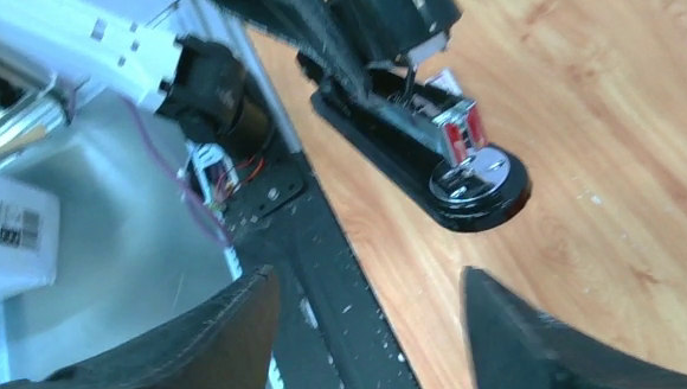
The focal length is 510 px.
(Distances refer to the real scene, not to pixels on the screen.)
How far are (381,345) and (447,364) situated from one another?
0.061 meters

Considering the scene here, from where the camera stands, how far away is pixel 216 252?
1.890 ft

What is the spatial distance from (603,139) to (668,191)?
70 mm

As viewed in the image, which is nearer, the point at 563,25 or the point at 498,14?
the point at 563,25

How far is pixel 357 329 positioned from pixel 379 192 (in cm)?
13.8

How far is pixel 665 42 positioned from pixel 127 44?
47.7 cm

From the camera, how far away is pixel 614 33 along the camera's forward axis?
1.538ft

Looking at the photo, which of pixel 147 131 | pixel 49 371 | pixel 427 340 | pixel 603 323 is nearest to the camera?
pixel 603 323

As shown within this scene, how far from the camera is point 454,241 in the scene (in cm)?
46.4

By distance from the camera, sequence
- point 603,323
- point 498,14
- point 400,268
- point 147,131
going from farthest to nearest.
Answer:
point 147,131, point 498,14, point 400,268, point 603,323

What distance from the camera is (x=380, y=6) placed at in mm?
141

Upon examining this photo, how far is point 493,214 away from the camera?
16.4cm

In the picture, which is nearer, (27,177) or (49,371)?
(49,371)

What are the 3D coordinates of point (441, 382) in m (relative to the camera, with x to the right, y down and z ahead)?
(0.084, 0.161, 0.425)

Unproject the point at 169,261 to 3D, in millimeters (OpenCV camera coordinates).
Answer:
(-201, 79, 602)

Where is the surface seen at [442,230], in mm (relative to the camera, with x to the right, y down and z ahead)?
(94, 34, 473)

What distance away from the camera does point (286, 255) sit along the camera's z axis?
53.3 cm

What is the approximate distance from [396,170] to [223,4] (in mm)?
92

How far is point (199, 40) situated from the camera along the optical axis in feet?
1.602

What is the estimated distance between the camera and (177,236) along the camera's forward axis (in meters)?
0.611

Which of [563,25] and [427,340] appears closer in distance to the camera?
[427,340]

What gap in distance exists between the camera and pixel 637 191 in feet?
1.349

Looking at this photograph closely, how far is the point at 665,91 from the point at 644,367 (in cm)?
44.3
